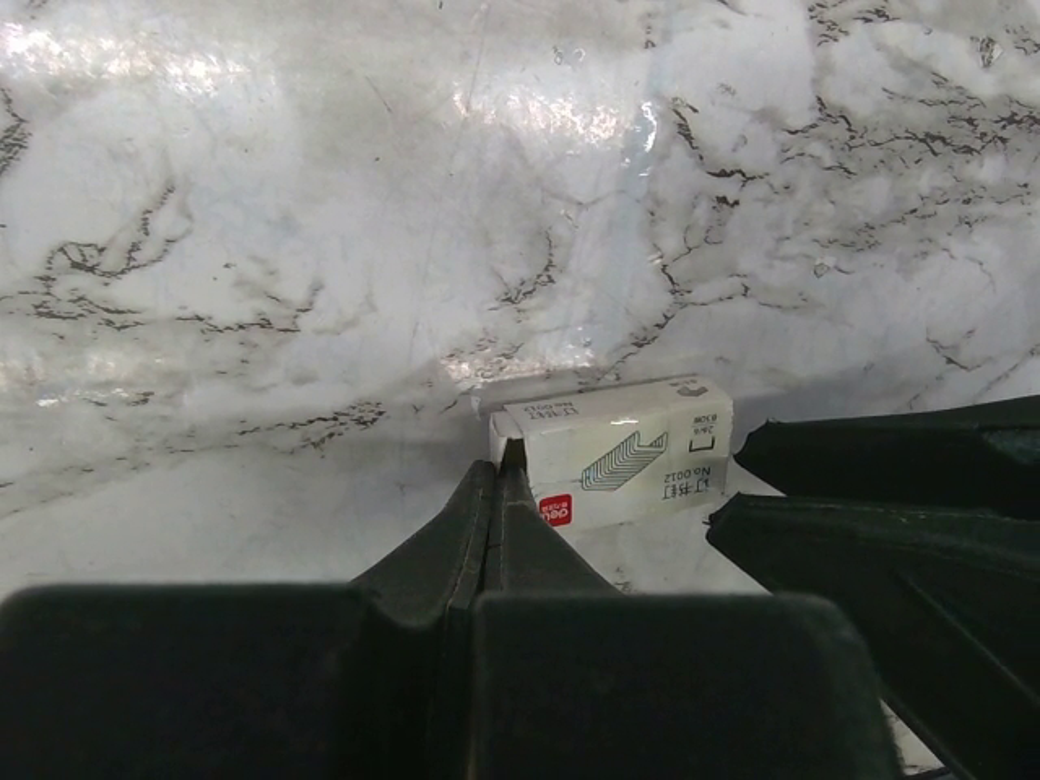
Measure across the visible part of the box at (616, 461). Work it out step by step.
Actual size ≈ 3.3 cm
Opposite edges: (605, 390), (625, 520)
Apparent size = √((625 − 605)² + (520 − 390)²) = 132 px
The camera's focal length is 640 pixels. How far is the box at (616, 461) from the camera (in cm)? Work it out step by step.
Depth = focal length × actual size / apparent size = 640 × 3.3 / 132 = 16.0 cm
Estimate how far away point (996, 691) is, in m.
0.12
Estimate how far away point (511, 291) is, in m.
0.15
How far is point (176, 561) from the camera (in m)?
0.14
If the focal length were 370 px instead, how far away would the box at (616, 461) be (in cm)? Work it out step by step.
Depth = focal length × actual size / apparent size = 370 × 3.3 / 132 = 9.2 cm
